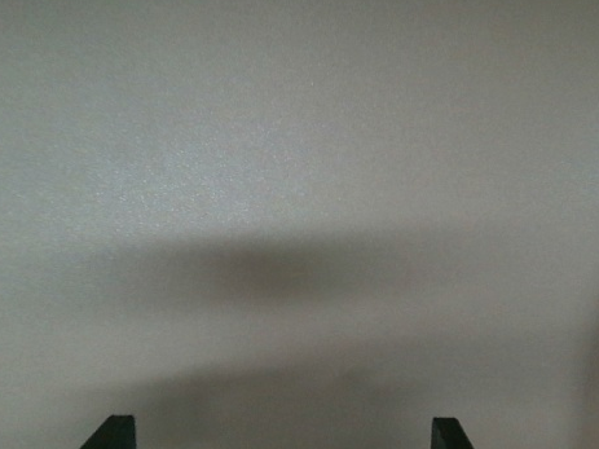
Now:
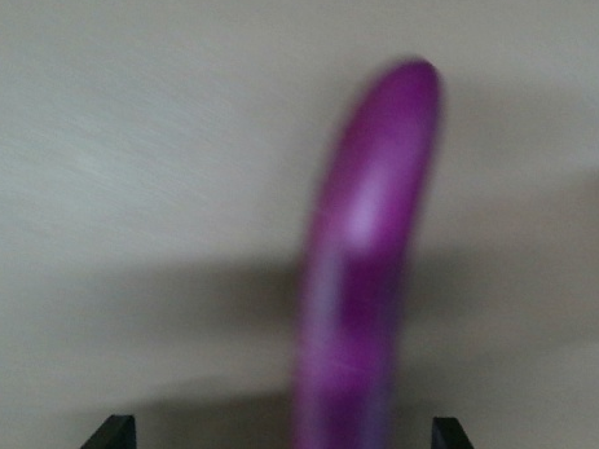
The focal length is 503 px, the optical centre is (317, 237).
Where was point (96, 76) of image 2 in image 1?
[501, 245]
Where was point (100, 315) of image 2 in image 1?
[499, 433]
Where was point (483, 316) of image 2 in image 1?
out of view
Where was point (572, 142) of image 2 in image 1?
out of view
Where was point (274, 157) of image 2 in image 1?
out of view
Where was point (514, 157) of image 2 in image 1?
out of view
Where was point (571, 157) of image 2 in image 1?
out of view
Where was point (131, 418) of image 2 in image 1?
on the gripper
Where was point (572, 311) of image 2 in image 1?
out of view
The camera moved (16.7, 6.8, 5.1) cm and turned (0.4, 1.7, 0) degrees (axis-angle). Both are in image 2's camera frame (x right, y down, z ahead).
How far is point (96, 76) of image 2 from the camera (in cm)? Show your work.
Same point in image 1: (501, 245)
Lens distortion: small
Without the rotation = (501, 245) rotated by (-0.4, -1.7, 0) degrees = (484, 248)
Parallax in x = 484 − 96 = 388 px
Pixels from centre = 484 − 317 = 167 px
Depth = (focal length × move right − pixels from centre × move ahead) ÷ parallax = (503 × 16.7 − 167 × 5.1) ÷ 388 = (8400.1 − 851.7) ÷ 388 = 7548.4 ÷ 388 = 19.5 cm
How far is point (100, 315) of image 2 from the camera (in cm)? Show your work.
Same point in image 1: (499, 433)
Lens distortion: small
Without the rotation = (499, 433) rotated by (-0.4, -1.7, 0) degrees = (483, 435)
Parallax in x = 483 − 100 = 383 px
Pixels from centre = 483 − 317 = 166 px
Depth = (focal length × move right − pixels from centre × move ahead) ÷ parallax = (503 × 16.7 − 166 × 5.1) ÷ 383 = (8400.1 − 846.6) ÷ 383 = 7553.5 ÷ 383 = 19.7 cm
